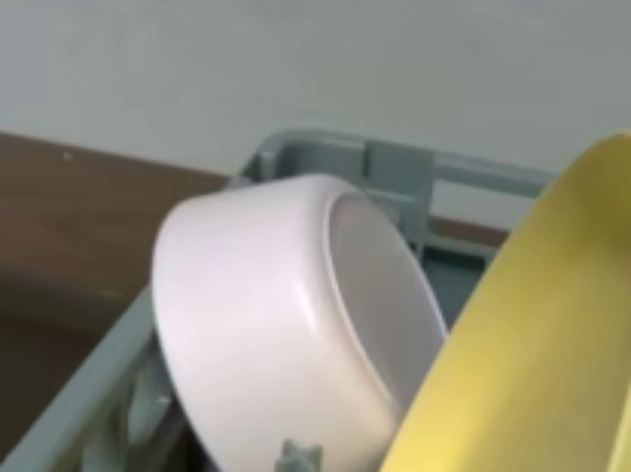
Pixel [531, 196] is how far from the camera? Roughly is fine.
About 41 centimetres

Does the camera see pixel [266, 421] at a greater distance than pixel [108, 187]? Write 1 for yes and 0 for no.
0

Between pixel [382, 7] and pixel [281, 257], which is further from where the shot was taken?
Pixel [382, 7]

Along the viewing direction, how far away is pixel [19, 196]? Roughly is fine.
About 57 centimetres

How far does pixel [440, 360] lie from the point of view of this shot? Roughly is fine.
About 27 centimetres

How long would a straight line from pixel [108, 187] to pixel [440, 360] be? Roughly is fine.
About 37 centimetres

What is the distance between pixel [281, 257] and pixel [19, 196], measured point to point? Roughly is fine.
About 33 centimetres

